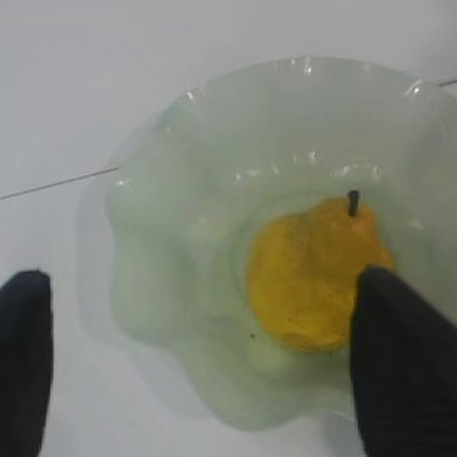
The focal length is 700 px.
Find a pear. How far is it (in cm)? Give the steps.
Position in the image: (314, 272)
Endpoints: (252, 308), (388, 249)
Apparent span = sqrt((388 - 252)^2 + (308 - 249)^2) = 148 px
Real span ≈ 7.2 cm
Depth = focal length * real span / apparent span = 700 * 7.2 / 148 = 34.1 cm
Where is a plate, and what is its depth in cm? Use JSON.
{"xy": [446, 142], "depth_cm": 39.0}
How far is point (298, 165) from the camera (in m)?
0.434
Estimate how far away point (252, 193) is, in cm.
43.2
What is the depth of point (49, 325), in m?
0.118
